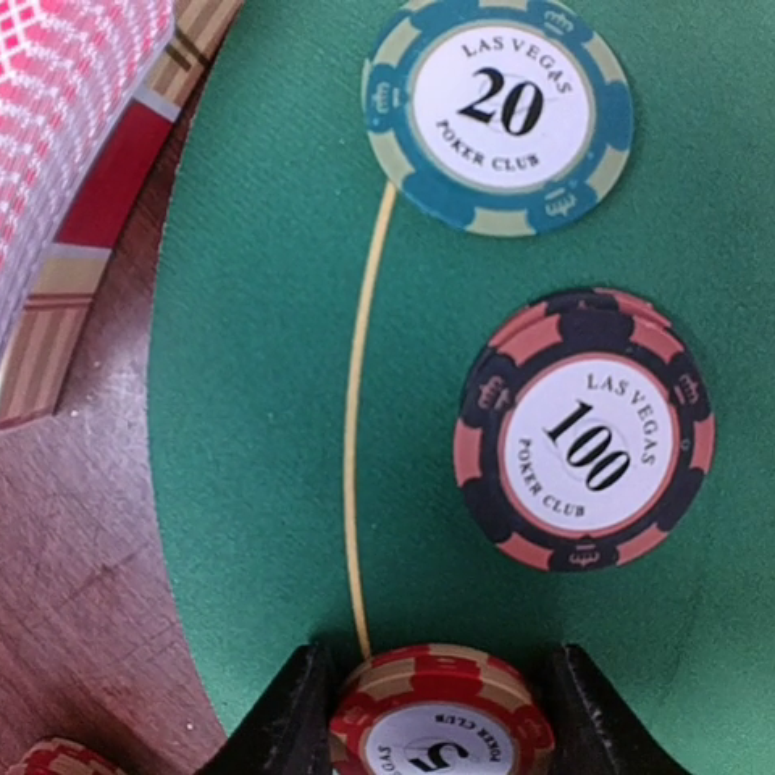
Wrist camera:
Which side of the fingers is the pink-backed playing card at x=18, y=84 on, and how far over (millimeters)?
Left: 51 millimeters.
